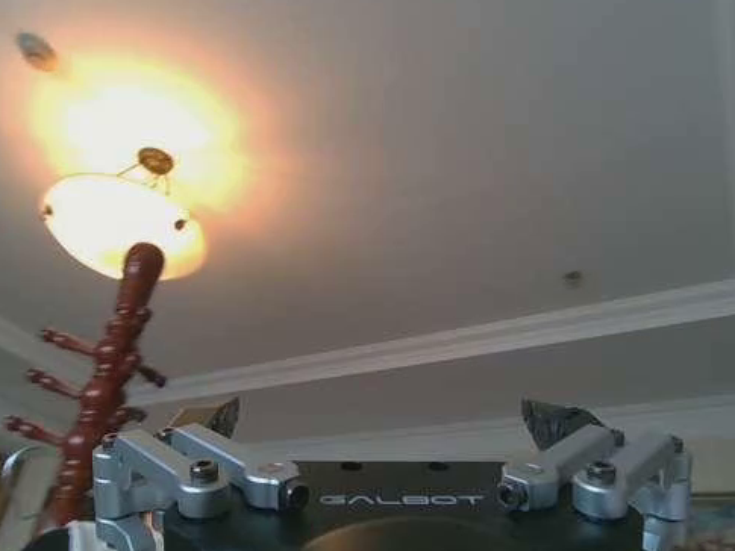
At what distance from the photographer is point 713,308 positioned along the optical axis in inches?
106.05

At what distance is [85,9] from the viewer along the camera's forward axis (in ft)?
5.92

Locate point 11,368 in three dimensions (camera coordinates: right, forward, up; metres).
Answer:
(-2.384, 3.884, -0.624)

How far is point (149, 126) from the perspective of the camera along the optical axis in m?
2.17

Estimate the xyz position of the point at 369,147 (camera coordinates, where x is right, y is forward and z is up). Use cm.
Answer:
(0.5, 217.6, 47.0)

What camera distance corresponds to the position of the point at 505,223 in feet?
8.07

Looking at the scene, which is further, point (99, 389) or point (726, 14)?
point (726, 14)

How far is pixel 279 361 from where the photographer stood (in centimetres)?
372.9

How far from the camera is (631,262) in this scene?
103.04 inches

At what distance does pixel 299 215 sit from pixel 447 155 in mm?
708

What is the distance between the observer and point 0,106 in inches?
84.88

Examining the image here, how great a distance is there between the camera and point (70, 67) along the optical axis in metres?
1.98

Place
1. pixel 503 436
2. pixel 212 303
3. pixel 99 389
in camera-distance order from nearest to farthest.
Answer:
pixel 99 389
pixel 212 303
pixel 503 436

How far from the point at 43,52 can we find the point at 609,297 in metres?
2.57

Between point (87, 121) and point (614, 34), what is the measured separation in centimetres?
183.0

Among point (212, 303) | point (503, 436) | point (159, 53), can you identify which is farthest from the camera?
point (503, 436)

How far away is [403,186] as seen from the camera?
233.1cm

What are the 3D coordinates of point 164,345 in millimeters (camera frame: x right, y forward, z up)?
(-1282, 3710, -445)

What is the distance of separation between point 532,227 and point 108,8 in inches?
68.80

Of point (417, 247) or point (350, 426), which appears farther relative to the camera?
point (350, 426)

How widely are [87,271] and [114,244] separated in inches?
46.84

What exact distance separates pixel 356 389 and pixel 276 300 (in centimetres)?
89.2

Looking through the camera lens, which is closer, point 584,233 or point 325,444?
point 584,233
